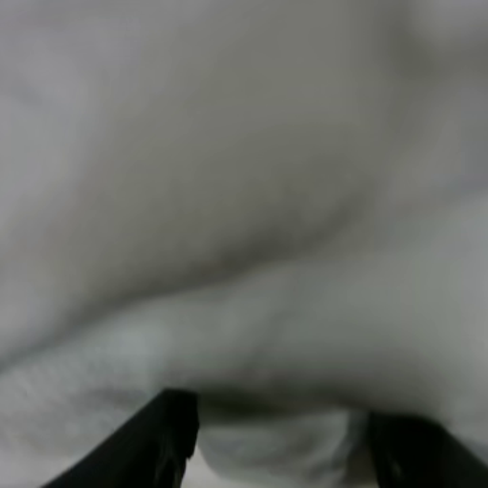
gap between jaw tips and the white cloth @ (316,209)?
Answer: 4.3 cm
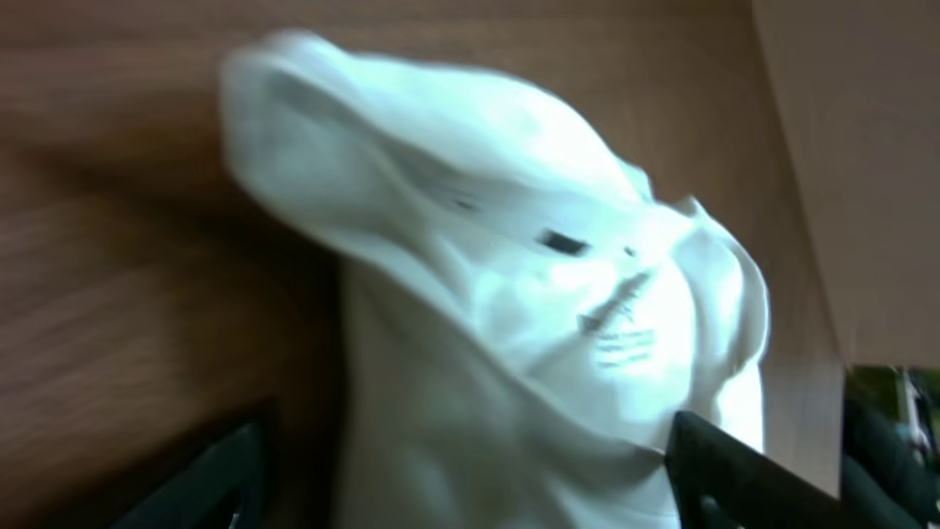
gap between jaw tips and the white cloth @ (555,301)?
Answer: 3.6 cm
